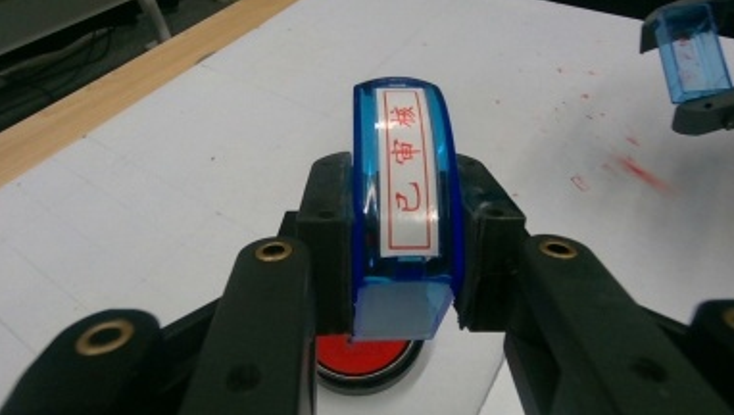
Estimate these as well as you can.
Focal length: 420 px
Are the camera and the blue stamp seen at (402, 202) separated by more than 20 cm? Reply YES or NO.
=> NO
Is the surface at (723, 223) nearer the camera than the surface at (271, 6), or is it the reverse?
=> the surface at (723, 223)
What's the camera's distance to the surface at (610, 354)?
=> 5.2 cm
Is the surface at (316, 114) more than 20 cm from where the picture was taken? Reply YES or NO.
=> YES
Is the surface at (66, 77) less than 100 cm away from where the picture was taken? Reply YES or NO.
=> NO
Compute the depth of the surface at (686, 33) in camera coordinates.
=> 20.7 cm
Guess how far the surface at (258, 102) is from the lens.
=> 35.2 cm
